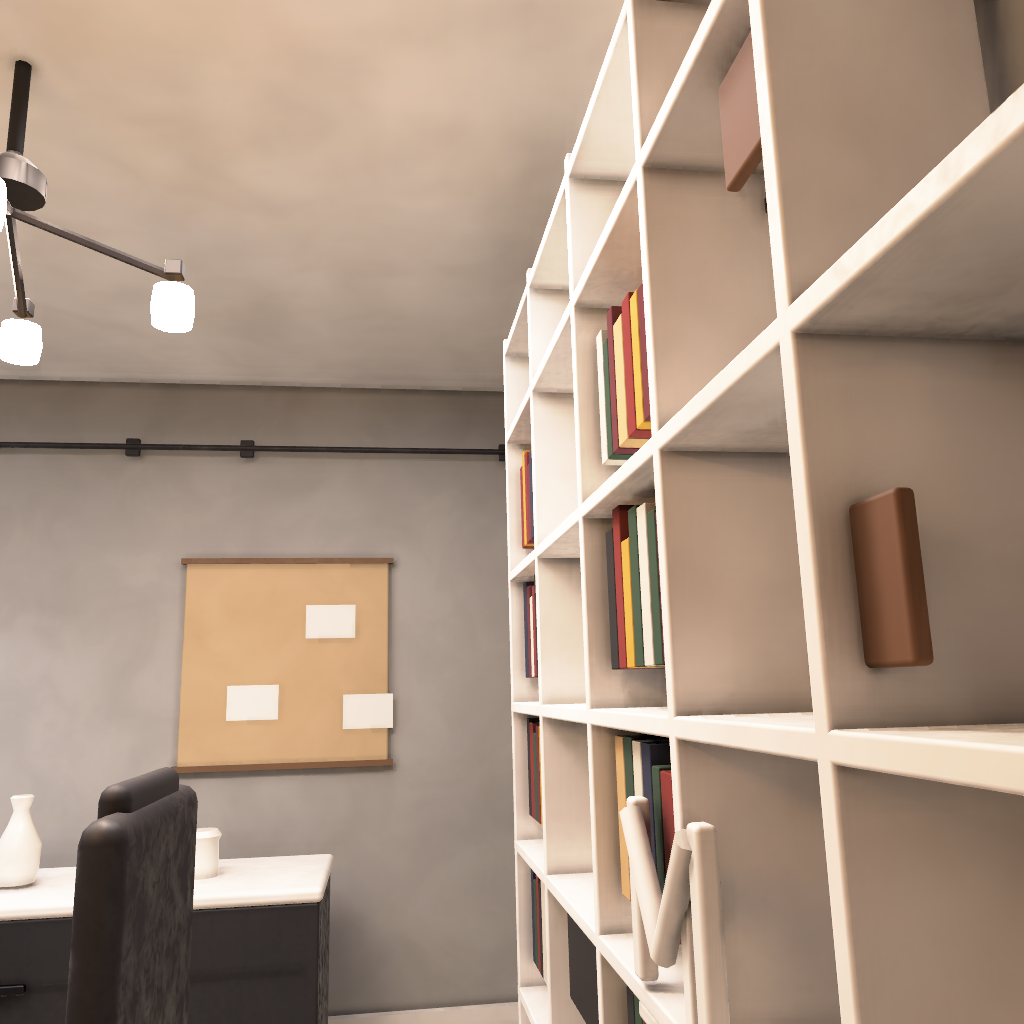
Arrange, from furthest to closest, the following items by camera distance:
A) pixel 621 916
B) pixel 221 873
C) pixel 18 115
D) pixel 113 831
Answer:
pixel 221 873 → pixel 18 115 → pixel 621 916 → pixel 113 831

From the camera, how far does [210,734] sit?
12.324 ft

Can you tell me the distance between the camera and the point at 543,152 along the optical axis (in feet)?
7.82

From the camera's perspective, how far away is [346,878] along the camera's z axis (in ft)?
12.29

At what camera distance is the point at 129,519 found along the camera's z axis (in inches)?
154.24

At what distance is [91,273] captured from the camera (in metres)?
3.00

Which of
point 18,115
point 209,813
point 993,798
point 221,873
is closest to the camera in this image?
point 993,798

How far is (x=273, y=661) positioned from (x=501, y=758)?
3.651 feet

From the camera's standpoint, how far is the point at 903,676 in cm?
77.8

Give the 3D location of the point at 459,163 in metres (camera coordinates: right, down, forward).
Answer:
(-0.147, -0.974, 2.423)

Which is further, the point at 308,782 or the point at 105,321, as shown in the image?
the point at 308,782

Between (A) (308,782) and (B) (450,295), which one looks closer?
(B) (450,295)

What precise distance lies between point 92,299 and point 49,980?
91.13 inches

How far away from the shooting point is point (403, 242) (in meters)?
2.84

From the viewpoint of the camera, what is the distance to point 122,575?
3865 mm

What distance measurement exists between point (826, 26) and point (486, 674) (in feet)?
11.06

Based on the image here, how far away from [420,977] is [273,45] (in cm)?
351.4

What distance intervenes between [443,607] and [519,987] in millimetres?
1832

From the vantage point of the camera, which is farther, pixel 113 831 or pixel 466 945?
pixel 466 945

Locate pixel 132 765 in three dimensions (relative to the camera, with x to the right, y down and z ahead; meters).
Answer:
(-1.626, 1.086, 3.715)

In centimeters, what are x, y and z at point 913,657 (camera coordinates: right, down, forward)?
(32.7, 11.8, 70.6)

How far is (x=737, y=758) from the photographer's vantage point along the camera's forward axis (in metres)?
1.17

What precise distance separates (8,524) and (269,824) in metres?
1.75
